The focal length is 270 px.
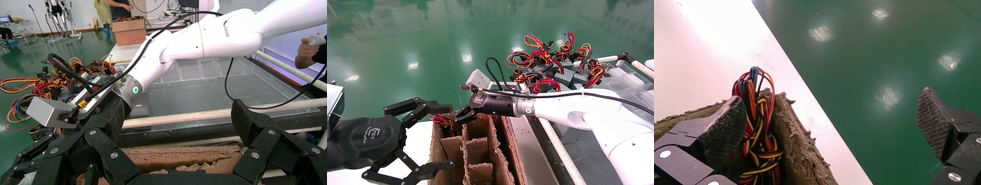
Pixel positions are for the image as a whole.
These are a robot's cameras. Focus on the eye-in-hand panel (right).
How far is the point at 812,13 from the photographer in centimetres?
209.4

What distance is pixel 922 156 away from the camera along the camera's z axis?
1369 millimetres

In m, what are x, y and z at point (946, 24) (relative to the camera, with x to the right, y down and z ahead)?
(1.064, -0.558, 2.192)

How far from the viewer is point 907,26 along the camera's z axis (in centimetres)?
211.2

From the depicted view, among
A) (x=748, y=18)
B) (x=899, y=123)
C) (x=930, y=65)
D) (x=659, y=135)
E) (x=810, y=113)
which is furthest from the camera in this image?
(x=930, y=65)

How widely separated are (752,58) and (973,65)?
5.719 feet

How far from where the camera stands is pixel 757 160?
23.8 cm

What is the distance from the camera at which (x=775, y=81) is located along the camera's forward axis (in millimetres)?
661

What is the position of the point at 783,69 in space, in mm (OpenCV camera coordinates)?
(-89, -61, 692)

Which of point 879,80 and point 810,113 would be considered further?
point 879,80

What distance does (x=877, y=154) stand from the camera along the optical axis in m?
1.35

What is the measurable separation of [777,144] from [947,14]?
2.47m

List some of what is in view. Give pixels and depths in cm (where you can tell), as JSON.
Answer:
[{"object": "wires", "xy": [758, 131]}, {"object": "box wall", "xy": [801, 161], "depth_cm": 22.7}]

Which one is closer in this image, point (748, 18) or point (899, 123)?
point (748, 18)

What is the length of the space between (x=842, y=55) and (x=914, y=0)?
107.7 centimetres

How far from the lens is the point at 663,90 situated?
1.913 ft

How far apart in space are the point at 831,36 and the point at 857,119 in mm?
729

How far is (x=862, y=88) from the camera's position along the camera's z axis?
64.22 inches
